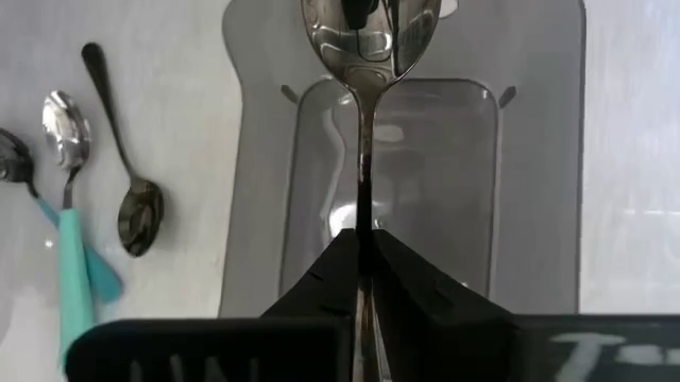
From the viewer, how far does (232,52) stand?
23.8 cm

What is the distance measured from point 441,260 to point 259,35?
18.7 centimetres

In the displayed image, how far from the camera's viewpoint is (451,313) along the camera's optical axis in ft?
0.198

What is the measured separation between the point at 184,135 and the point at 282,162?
75mm

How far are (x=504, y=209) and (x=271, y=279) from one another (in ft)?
0.465

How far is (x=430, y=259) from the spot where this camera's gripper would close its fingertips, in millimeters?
97

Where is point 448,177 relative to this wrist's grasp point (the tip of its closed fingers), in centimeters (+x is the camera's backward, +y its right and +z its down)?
(-8.9, 5.2, -2.6)

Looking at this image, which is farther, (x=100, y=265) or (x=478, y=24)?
(x=100, y=265)

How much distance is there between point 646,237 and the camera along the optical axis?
7.10 inches

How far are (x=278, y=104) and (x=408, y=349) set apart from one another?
0.186m

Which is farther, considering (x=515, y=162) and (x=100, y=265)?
(x=100, y=265)

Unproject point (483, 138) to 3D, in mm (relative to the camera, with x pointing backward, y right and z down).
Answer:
(-196, 82, -30)

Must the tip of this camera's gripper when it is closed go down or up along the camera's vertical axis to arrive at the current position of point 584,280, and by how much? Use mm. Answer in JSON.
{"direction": "down", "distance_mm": 29}

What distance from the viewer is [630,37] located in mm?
192

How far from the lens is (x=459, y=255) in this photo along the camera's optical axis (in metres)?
0.193

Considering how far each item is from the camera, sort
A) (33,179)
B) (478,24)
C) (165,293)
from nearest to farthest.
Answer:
(478,24), (165,293), (33,179)

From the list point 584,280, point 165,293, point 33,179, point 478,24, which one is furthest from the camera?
point 33,179

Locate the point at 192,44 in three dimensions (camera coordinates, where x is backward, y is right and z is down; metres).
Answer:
(-0.246, -0.104, -0.105)

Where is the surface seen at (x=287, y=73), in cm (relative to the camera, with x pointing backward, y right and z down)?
(-22.8, -3.4, -7.7)

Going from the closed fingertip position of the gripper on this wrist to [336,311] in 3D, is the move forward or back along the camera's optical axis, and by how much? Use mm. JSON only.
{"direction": "back", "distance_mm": 50}

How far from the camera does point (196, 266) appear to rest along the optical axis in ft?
0.740

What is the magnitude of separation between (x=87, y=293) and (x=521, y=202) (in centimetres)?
28.3

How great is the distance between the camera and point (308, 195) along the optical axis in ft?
0.700

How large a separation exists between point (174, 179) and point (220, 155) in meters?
0.037

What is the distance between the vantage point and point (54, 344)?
241mm

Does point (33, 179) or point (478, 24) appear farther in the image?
point (33, 179)

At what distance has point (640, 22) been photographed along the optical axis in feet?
0.628
